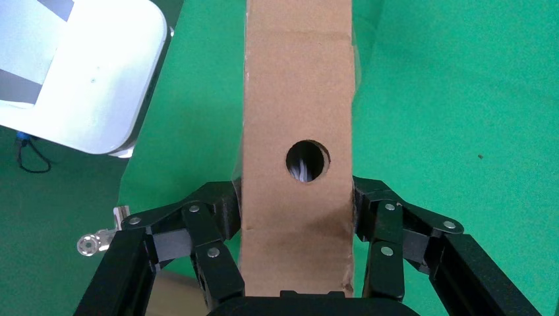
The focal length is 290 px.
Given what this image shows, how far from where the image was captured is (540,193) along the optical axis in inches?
14.74

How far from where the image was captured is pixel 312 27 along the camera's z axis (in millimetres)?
132

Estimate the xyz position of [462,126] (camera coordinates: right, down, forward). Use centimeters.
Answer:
(24.4, -4.7, 38.4)

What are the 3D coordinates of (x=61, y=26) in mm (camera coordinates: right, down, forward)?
(-672, -412, 870)

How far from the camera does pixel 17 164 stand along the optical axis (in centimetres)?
117.1

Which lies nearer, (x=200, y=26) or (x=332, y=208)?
(x=332, y=208)

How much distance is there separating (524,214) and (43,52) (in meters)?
1.196

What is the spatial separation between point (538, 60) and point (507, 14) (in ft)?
0.250

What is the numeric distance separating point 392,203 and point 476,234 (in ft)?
1.104

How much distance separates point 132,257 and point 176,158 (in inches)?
12.40

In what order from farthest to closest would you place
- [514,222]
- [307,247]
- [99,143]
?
[99,143] → [514,222] → [307,247]

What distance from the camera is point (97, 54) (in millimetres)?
862

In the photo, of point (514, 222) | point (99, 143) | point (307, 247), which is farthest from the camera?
point (99, 143)

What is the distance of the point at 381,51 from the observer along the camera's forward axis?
392mm

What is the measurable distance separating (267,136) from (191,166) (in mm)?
282

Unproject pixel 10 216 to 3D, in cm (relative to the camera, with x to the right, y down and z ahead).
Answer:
(-110.2, 22.4, 115.9)

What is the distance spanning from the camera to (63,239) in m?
1.151

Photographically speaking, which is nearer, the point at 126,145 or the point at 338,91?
the point at 338,91

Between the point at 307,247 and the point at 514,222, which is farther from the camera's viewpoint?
the point at 514,222

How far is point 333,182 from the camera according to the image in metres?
0.129

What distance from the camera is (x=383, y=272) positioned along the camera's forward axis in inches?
3.29

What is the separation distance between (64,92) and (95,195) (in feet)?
1.549

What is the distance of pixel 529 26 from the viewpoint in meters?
0.393
